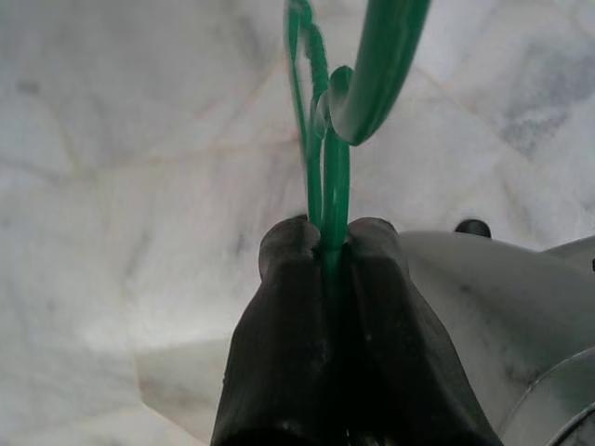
Query: What's the as-the-crow-flies distance from the spot at pixel <197, 427> to the spot at pixel <223, 67> in meters?
Result: I'd say 0.60 m.
Query: Find the depth of the spot at pixel <223, 67>. Use meters.
Result: About 0.59 m.
Query: How far back from the lens is the spot at pixel <115, 341> in meters?
Result: 0.61 m, roughly.
